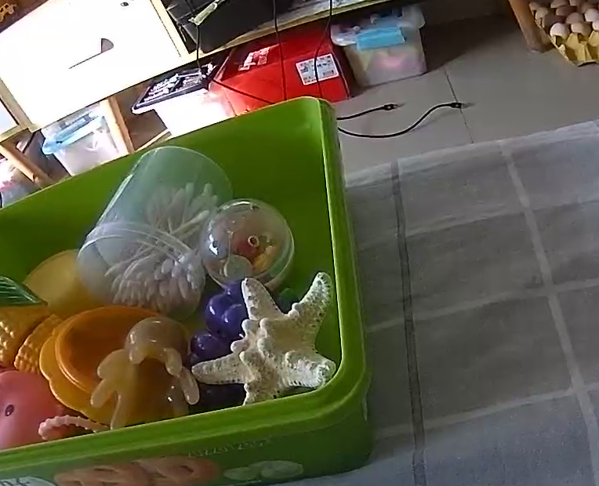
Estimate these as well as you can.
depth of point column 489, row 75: 105 centimeters
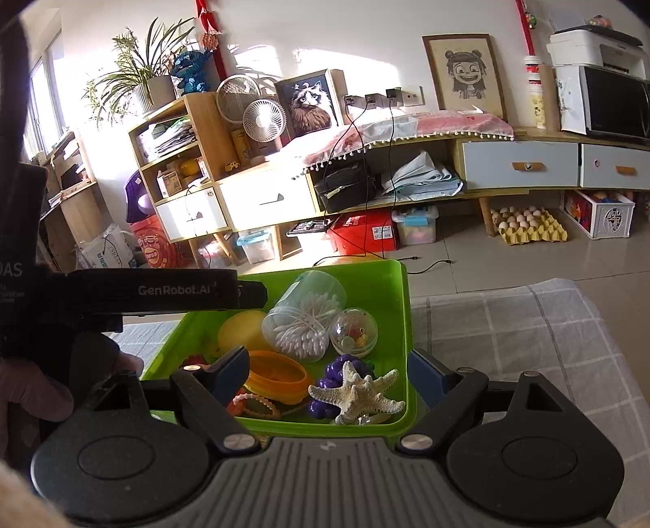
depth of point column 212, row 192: 115 centimeters
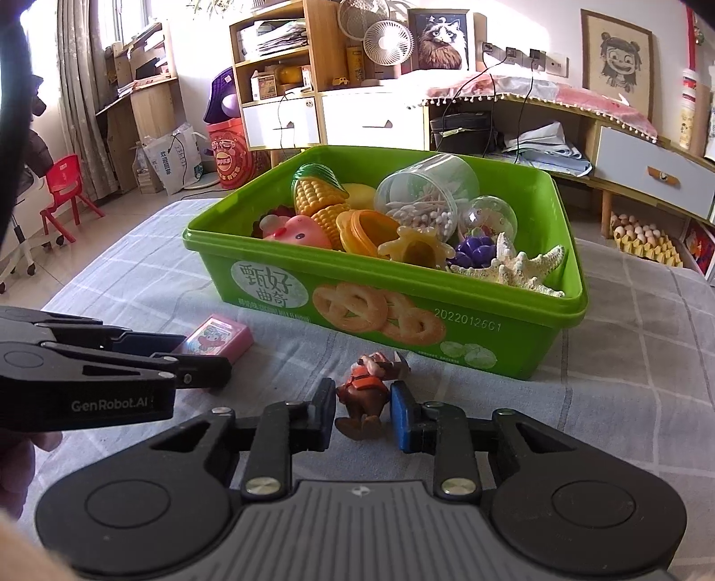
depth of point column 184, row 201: 47 centimeters
